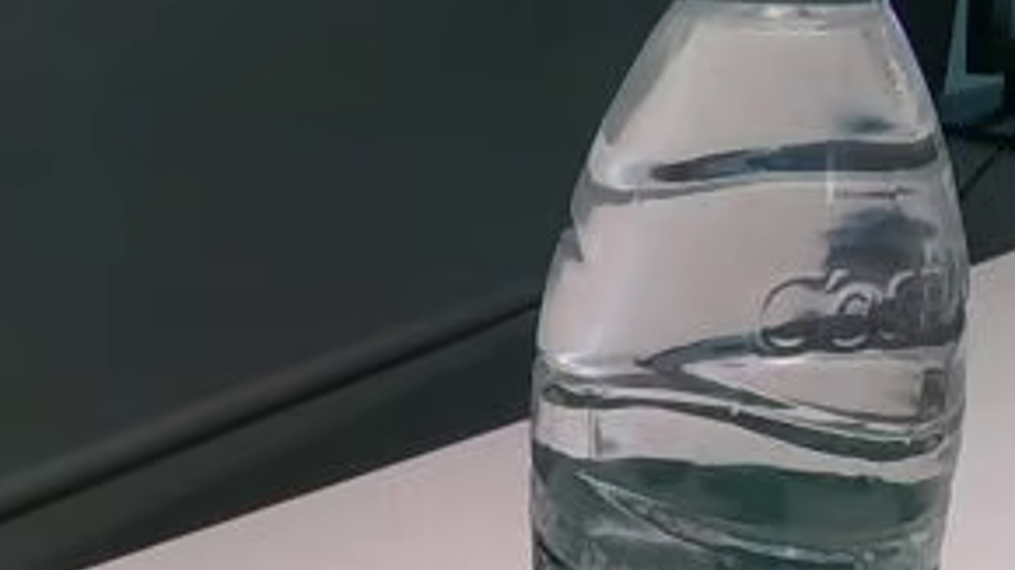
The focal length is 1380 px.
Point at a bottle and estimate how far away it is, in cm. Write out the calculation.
Location: (747, 470)
Opposite edges: (529, 427), (955, 452)
Apparent size = sqrt((955 - 529)^2 + (452 - 427)^2) = 427 px
True size ≈ 5.9 cm
Distance = focal length * true size / apparent size = 1380 * 5.9 / 427 = 19.1 cm
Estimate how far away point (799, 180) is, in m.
0.17
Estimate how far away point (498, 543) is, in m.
0.45
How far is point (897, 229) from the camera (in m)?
0.17
